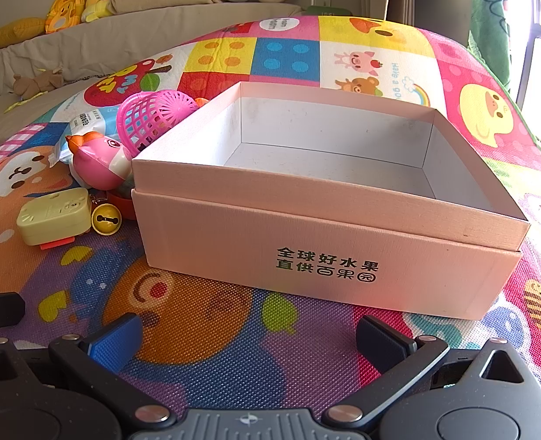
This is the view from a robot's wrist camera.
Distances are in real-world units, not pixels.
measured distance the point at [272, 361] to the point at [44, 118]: 49.8 centimetres.
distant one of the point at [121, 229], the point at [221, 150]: The point at [221, 150].
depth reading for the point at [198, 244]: 16.2 centimetres.
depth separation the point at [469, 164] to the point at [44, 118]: 21.0 centimetres.
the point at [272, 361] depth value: 13.8 centimetres.
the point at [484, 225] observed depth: 12.5 centimetres.
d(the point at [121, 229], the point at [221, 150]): 11.0 centimetres.
